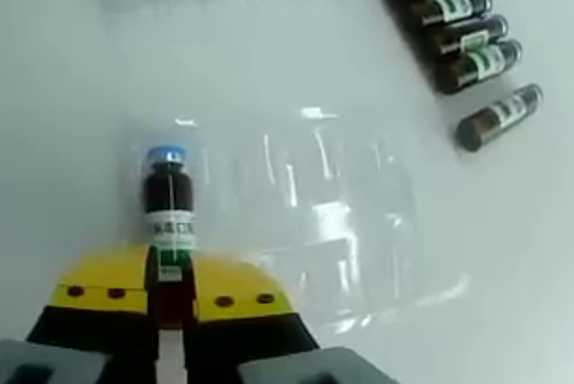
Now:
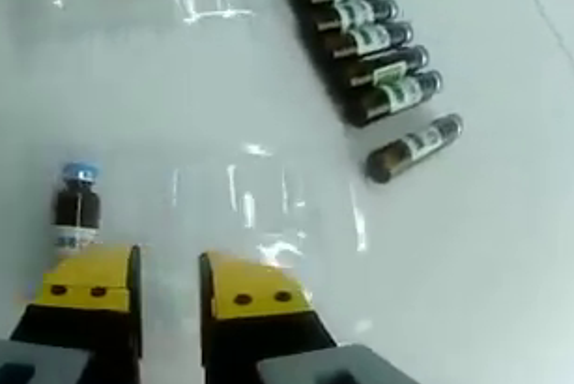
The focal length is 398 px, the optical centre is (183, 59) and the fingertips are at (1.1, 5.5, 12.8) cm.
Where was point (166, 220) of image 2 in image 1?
[261, 196]
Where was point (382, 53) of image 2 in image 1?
[466, 21]
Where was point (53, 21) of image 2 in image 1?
out of view
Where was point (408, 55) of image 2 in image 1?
[489, 24]
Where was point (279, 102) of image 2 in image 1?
[369, 70]
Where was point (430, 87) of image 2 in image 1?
[512, 56]
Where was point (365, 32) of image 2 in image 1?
[449, 0]
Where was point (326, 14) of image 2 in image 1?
out of view
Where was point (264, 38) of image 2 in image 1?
[350, 5]
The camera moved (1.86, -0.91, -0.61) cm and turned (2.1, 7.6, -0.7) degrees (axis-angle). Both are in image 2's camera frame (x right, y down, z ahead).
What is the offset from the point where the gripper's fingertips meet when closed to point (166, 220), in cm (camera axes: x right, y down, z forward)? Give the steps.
In image 1: (261, 196)
Lens distortion: too large to triangulate
Depth by eye: about 16.0 cm
Right of the camera: about -0.7 cm
Down from the camera: about 6.9 cm
From the fingertips = (right, down, depth) - fingertips = (-0.7, 6.9, 16.0) - (1.1, 5.5, 12.8) = (-1.8, 1.4, 3.2) cm
Would the fingertips close on that exact spot? no
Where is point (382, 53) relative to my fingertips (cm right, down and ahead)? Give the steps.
In image 1: (466, 21)
Lens distortion: too large to triangulate
Depth by eye: about 20.4 cm
Right of the camera: about 11.2 cm
Down from the camera: about -0.3 cm
From the fingertips = (right, down, depth) - fingertips = (11.2, -0.3, 20.4) - (1.1, 5.5, 12.8) = (10.1, -5.8, 7.6) cm
Would the fingertips close on that exact spot? no
